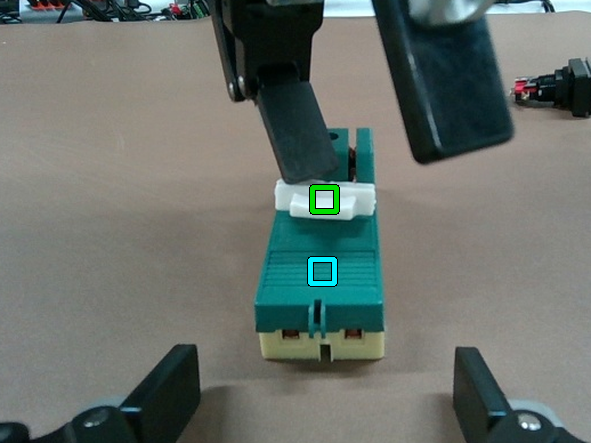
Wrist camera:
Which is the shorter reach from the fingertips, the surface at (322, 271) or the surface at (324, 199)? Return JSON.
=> {"result": "surface at (322, 271)"}
